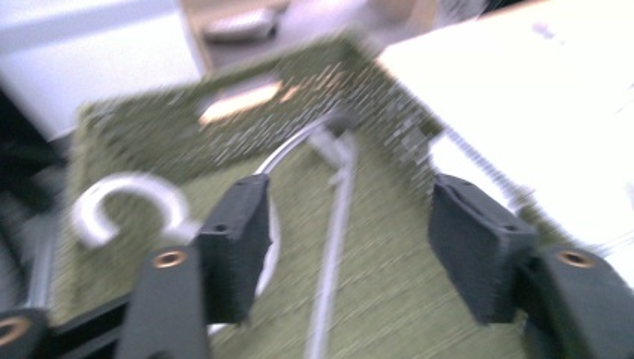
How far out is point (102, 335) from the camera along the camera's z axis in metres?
0.064

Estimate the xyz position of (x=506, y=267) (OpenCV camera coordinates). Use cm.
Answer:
(3.9, 1.8, 6.7)

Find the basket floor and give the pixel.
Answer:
(223,190)

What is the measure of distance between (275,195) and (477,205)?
27.3 centimetres

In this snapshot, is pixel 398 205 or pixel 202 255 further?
pixel 398 205

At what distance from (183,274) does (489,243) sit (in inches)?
2.53

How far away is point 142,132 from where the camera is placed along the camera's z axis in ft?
1.001

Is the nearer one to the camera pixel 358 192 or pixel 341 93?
pixel 358 192

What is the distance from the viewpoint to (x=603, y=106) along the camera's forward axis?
15.45 inches

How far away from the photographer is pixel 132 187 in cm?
23.4

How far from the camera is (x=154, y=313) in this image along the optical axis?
0.055 meters

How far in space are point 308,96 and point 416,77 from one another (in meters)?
0.196

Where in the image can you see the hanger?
(127, 183)

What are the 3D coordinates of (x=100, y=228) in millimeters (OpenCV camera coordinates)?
(-133, 30, 197)

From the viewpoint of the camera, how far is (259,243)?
0.090 metres

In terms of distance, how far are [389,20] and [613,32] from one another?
4.936 feet

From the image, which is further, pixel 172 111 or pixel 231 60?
pixel 231 60

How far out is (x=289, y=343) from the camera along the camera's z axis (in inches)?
9.74

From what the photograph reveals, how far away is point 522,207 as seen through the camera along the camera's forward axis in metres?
0.189
